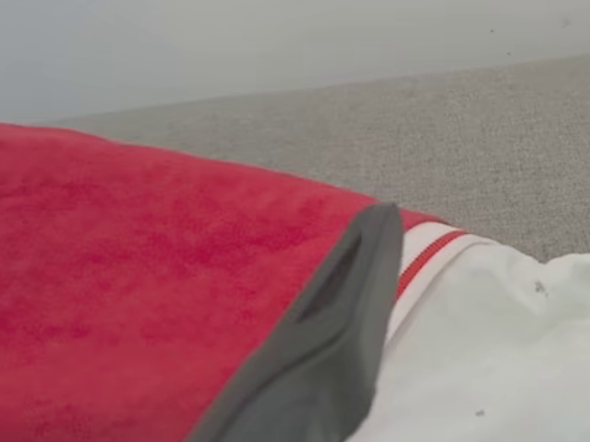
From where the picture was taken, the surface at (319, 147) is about 37.5cm away.
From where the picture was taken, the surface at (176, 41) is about 62.5cm away.
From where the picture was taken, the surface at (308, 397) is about 8.4cm away.
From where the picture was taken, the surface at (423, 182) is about 32.4cm away.
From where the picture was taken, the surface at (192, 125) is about 43.4cm away.
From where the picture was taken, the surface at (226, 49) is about 62.3cm away.
